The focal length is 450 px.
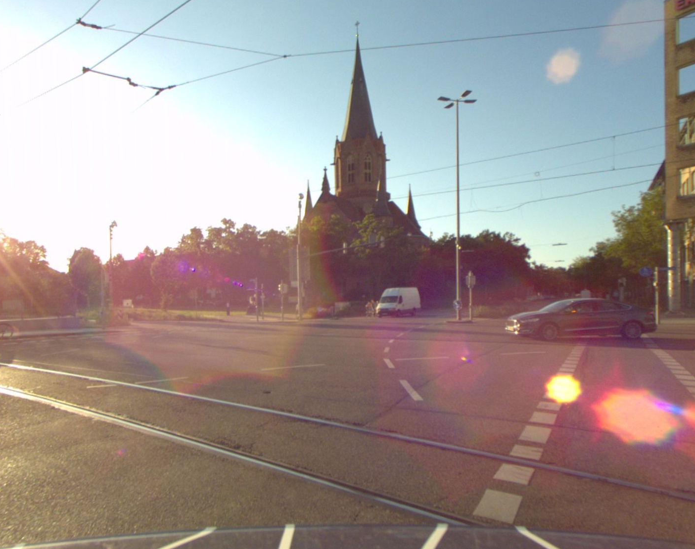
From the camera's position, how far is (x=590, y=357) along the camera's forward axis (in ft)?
40.9

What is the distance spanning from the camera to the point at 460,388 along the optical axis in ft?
25.9

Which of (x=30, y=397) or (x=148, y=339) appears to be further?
(x=148, y=339)

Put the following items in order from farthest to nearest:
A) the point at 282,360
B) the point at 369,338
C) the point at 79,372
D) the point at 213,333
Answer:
1. the point at 213,333
2. the point at 369,338
3. the point at 282,360
4. the point at 79,372

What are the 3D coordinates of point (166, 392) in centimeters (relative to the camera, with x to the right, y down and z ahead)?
(-330, 212, 760)

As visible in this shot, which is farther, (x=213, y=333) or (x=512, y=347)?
(x=213, y=333)

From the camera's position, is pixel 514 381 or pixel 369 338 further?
pixel 369 338

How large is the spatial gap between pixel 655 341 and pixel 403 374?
12.0 metres

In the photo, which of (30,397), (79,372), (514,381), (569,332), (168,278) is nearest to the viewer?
(30,397)

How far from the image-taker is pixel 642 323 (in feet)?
55.2

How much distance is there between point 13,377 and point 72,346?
6024 mm

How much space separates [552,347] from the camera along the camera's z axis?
15393 mm

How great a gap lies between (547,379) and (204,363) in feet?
24.9

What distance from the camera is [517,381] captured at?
8632 millimetres

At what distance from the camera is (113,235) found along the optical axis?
5724cm

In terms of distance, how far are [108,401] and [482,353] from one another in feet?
32.4

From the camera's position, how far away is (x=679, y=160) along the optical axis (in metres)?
35.1

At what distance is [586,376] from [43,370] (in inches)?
470

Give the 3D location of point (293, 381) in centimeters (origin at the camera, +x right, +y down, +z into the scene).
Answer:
(-114, 209, 864)

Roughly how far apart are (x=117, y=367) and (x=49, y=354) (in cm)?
446

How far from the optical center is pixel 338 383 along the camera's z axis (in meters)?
8.31

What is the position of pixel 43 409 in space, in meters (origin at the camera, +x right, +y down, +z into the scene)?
(-4.82, 2.13, 6.42)

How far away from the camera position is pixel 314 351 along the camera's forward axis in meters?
13.6
